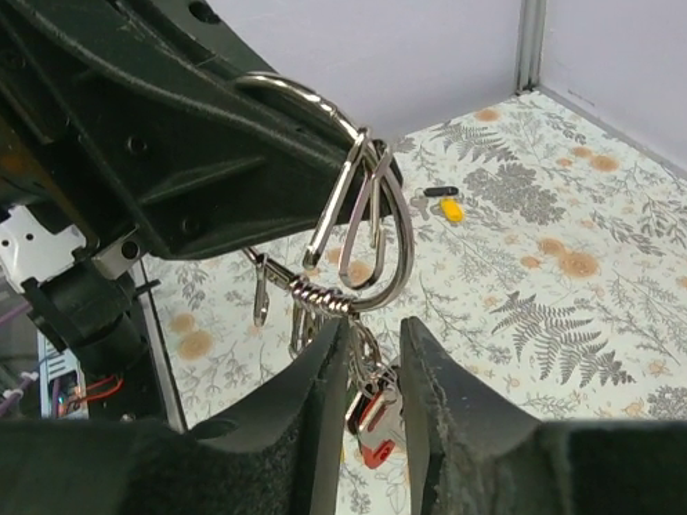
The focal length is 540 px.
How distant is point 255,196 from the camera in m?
0.167

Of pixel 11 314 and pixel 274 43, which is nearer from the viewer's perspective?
pixel 11 314

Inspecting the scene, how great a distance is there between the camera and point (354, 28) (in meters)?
0.809

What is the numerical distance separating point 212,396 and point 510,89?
77.2 centimetres

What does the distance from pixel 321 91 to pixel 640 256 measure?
0.519m

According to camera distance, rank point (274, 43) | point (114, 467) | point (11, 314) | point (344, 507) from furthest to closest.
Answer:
point (274, 43)
point (11, 314)
point (344, 507)
point (114, 467)

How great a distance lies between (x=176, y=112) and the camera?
159 millimetres

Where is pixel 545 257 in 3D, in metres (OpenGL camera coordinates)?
(0.243, 0.000, -0.637)

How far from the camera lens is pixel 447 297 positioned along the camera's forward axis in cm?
61.4

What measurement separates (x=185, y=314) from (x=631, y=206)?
1.895 ft

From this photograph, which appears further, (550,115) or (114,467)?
(550,115)

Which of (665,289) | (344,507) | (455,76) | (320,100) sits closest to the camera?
(320,100)

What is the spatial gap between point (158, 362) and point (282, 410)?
0.563 m

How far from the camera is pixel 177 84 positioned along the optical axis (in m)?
0.149

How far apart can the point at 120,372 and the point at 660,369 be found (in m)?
0.549

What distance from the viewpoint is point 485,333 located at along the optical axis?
1.867 ft

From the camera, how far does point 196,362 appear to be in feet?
1.951

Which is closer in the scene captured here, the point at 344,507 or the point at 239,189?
the point at 239,189

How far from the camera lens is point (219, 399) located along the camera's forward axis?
0.556 meters

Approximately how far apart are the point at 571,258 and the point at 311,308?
513 millimetres

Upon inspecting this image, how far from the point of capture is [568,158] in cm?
77.5

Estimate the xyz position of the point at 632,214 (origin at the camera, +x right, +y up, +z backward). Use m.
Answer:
(0.372, 0.055, -0.672)

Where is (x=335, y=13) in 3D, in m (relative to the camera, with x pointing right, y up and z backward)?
(-0.011, 0.354, -0.784)
